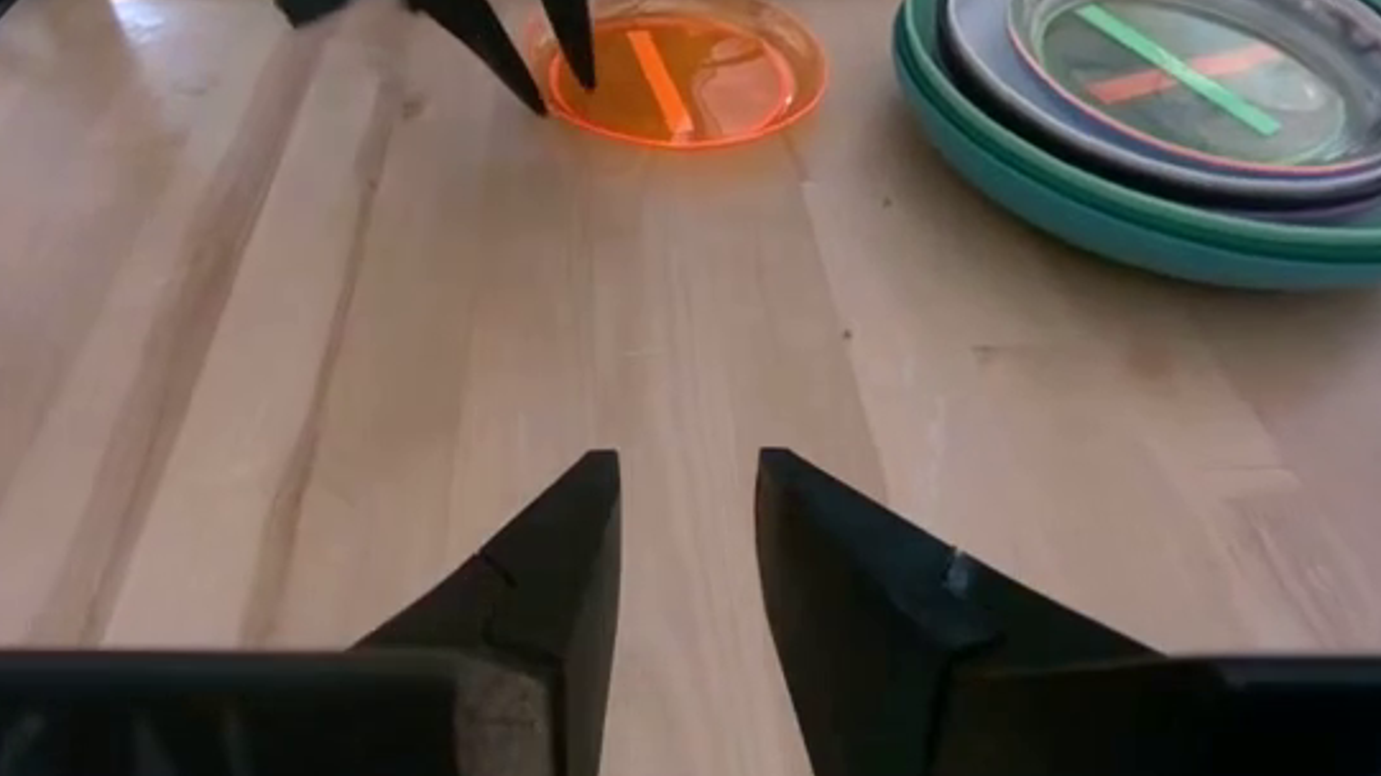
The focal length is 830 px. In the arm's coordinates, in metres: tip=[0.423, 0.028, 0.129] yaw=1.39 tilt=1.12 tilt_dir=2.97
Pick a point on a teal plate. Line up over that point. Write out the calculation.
Teal plate: pixel (1374, 241)
Where the gripper would land: (646, 773)
Offset right in the image ≈ 0.247 m
Offset up in the image ≈ 0.153 m
Image right, in the arm's axes = (cos(yaw), sin(yaw)) = (cos(1.39), sin(1.39)) = (0.180, 0.984)
Image up, in the arm's axes = (-sin(yaw), cos(yaw)) = (-0.984, 0.180)
Move = offset right · image right + offset up · image up = 0.247 · (0.180, 0.984) + 0.153 · (-0.984, 0.180) = (-0.106, 0.271) m
New position = tip + move = (0.423, 0.028) + (-0.106, 0.271) = (0.317, 0.299) m
Length of the move = √((-0.106)² + 0.271²) = 0.291 m
Lined up before the move (within 0.02 m)? 0.291 ≥ 0.02, so no
